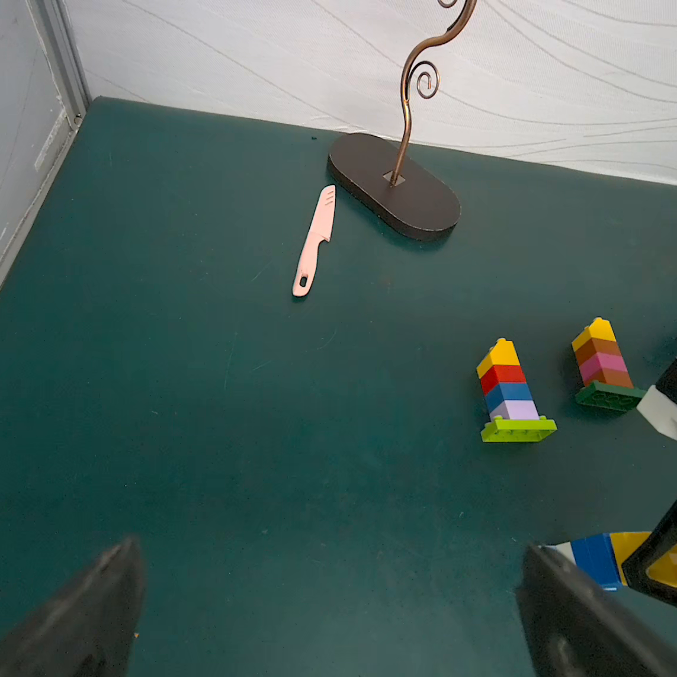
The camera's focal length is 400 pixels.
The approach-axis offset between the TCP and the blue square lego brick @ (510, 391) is 10.7 inches.
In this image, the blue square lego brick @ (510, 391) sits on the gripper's right.
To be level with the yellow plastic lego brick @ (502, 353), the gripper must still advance 12.1 inches.
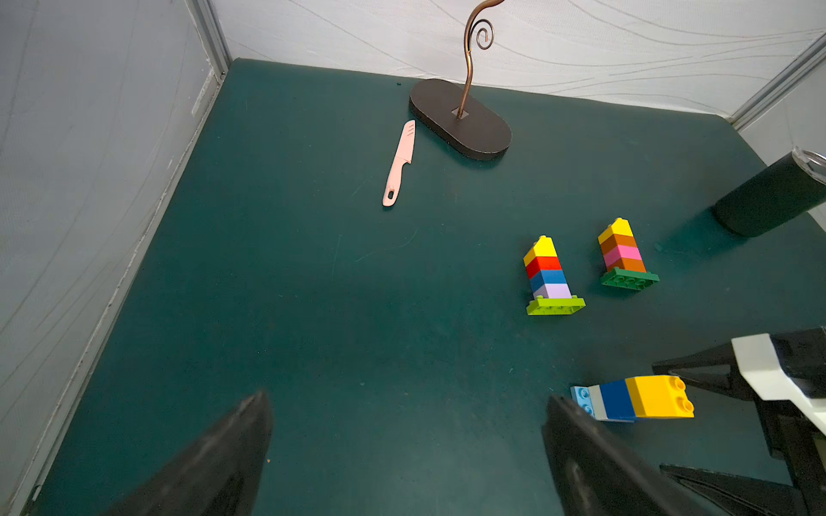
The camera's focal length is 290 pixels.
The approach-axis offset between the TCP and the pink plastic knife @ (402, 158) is 17.2 inches.
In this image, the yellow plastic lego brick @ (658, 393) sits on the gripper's right.
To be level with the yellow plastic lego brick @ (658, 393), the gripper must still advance 4.6 inches.
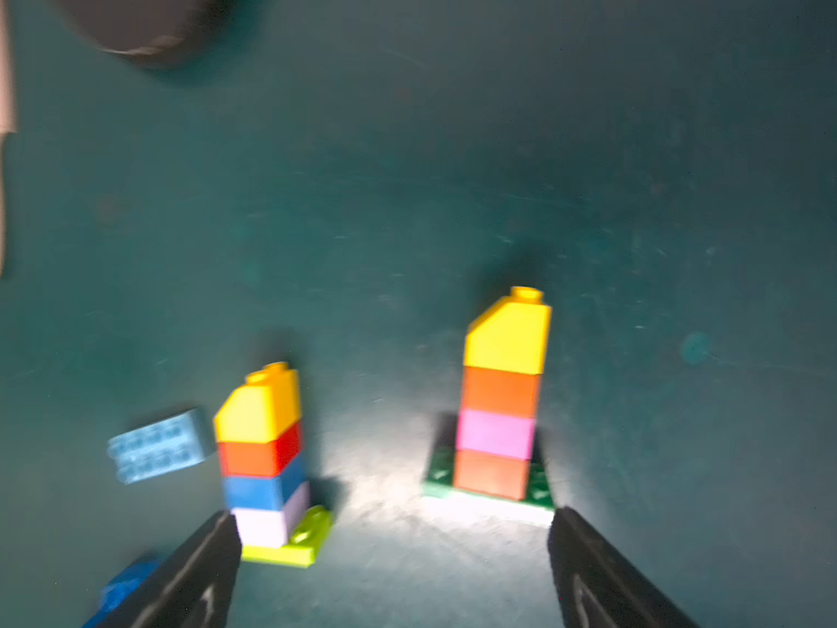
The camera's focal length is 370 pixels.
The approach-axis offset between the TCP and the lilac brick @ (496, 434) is 2.7 inches.
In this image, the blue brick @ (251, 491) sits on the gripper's left.
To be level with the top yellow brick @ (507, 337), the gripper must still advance 3.1 inches.
